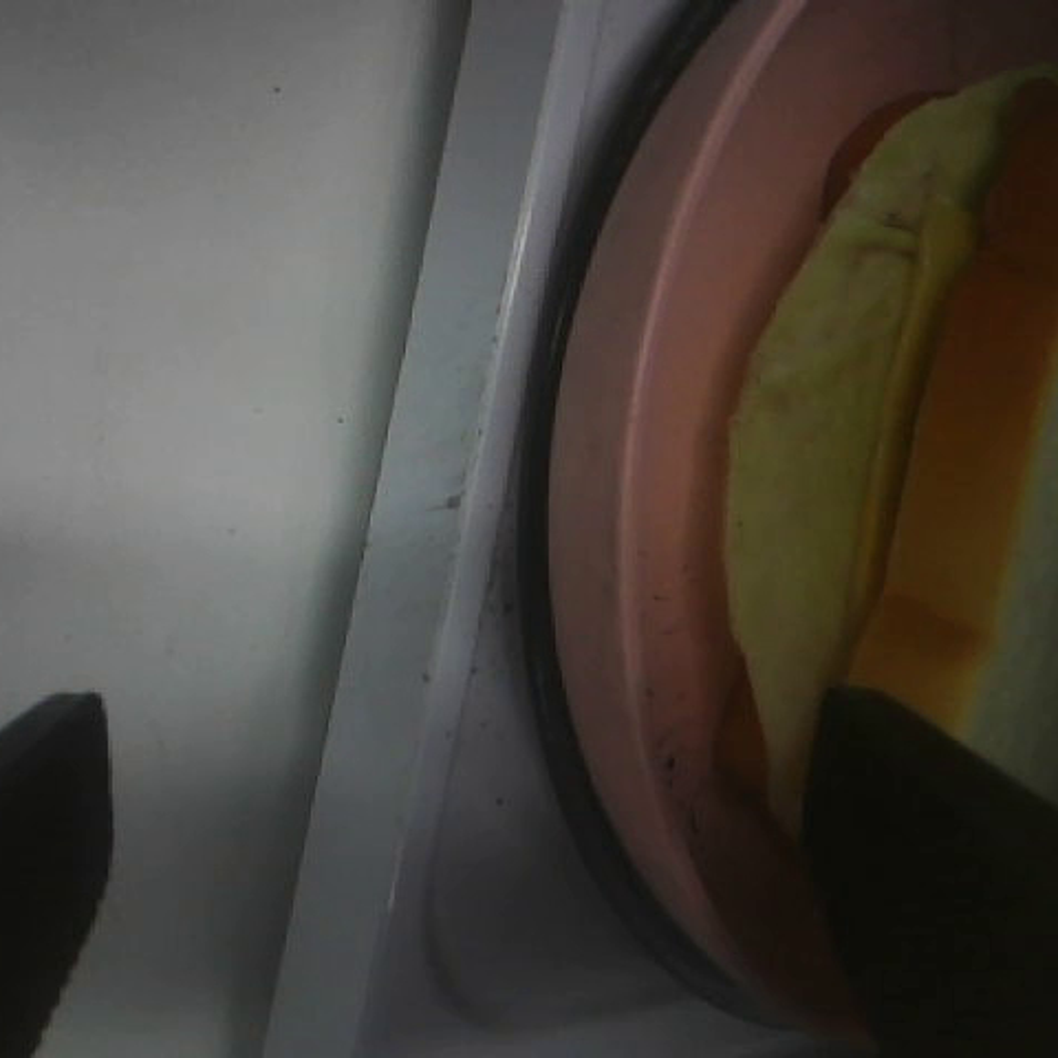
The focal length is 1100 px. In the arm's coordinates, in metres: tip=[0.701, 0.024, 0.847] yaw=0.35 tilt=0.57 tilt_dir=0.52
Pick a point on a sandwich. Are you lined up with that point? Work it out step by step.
Sandwich: at (849, 444)
Going straight down, the gripper lands at: (154, 529)
Offset right in the picture ≈ 0.100 m
Offset up in the picture ≈ 0.020 m
Picture right, in the arm's axes = (cos(yaw), sin(yaw)) = (cos(0.35), sin(0.35)) = (0.939, 0.343)
Picture up, in the arm's axes = (-sin(yaw), cos(yaw)) = (-0.343, 0.939)
Move = offset right · picture right + offset up · picture up = 0.100 · (0.939, 0.343) + 0.020 · (-0.343, 0.939) = (0.087, 0.053) m
New position = tip + move = (0.701, 0.024) + (0.087, 0.053) = (0.788, 0.077) m
Distance to move = √(0.087² + 0.053²) = 0.102 m
Lined up (within 0.02 m)? 0.102 ≥ 0.02, so no
